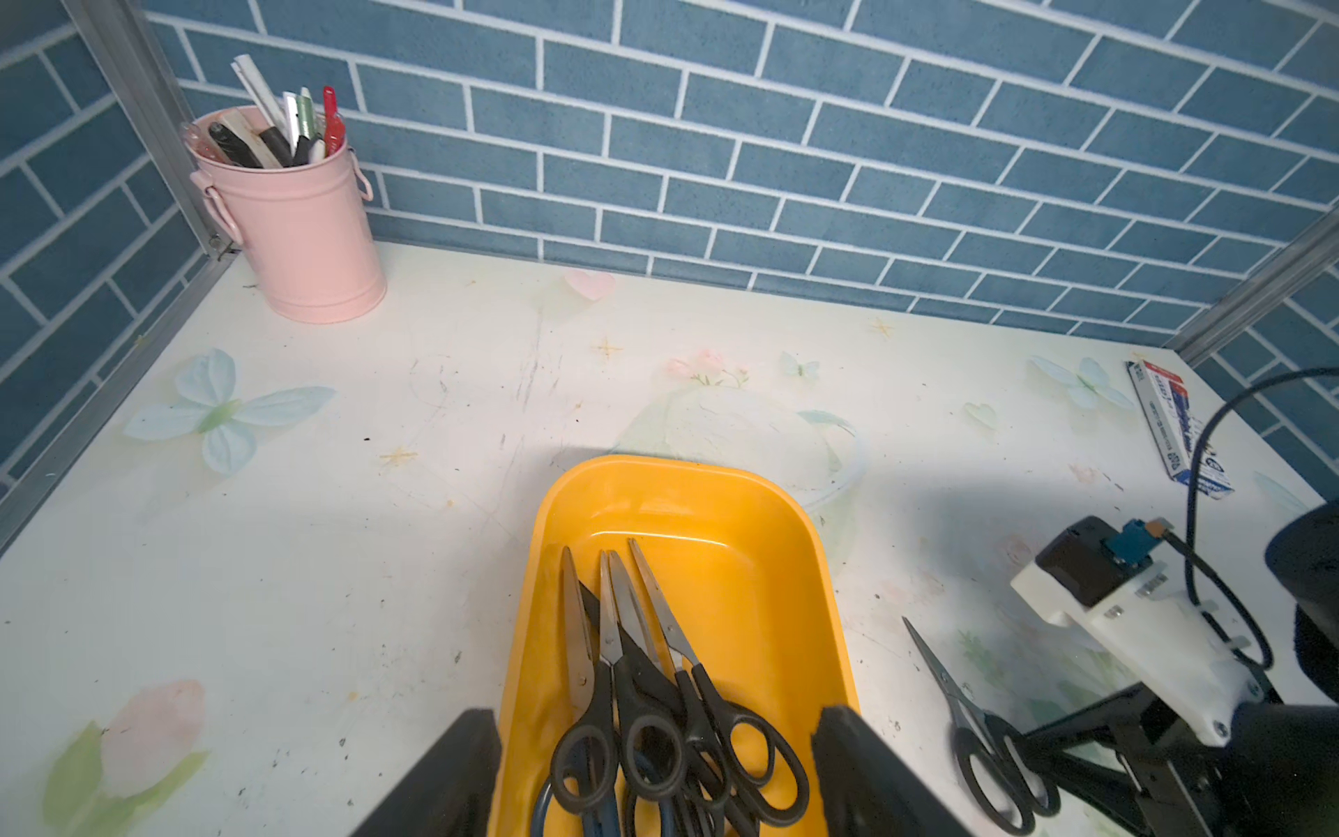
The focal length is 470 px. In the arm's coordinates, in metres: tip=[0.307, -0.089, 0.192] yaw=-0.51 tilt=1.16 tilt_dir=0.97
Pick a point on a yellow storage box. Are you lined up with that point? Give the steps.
Yellow storage box: pixel (688, 506)
Going straight down, the gripper lands at: (585, 791)
Gap right in the picture ≈ 0.057 m
Gap up in the picture ≈ 0.149 m
Picture right, in the arm's axes = (cos(yaw), sin(yaw)) = (cos(-0.51), sin(-0.51)) = (0.873, -0.488)
Picture up, in the arm's axes = (-sin(yaw), cos(yaw)) = (0.488, 0.873)
Move = gap right × picture right + gap up × picture up = 0.057 × (0.873, -0.488) + 0.149 × (0.488, 0.873) = (0.122, 0.102) m
New position = tip + move = (0.307, -0.089) + (0.122, 0.102) = (0.429, 0.013) m
Length of the move = √(0.122² + 0.102²) = 0.159 m
Lined up (within 0.02 m)? 0.159 ≥ 0.02, so no
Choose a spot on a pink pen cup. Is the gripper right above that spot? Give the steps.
Pink pen cup: pixel (303, 233)
Going straight down, the gripper lands at: (585, 791)
Gap right in the picture ≈ -0.238 m
Gap up in the picture ≈ 0.316 m
Picture right, in the arm's axes = (cos(yaw), sin(yaw)) = (cos(-0.51), sin(-0.51)) = (0.873, -0.488)
Picture up, in the arm's axes = (-sin(yaw), cos(yaw)) = (0.488, 0.873)
Move = gap right × picture right + gap up × picture up = -0.238 × (0.873, -0.488) + 0.316 × (0.488, 0.873) = (-0.054, 0.392) m
New position = tip + move = (0.307, -0.089) + (-0.054, 0.392) = (0.253, 0.303) m
Length of the move = √((-0.054)² + 0.392²) = 0.396 m
Lined up (within 0.02 m)? 0.396 ≥ 0.02, so no
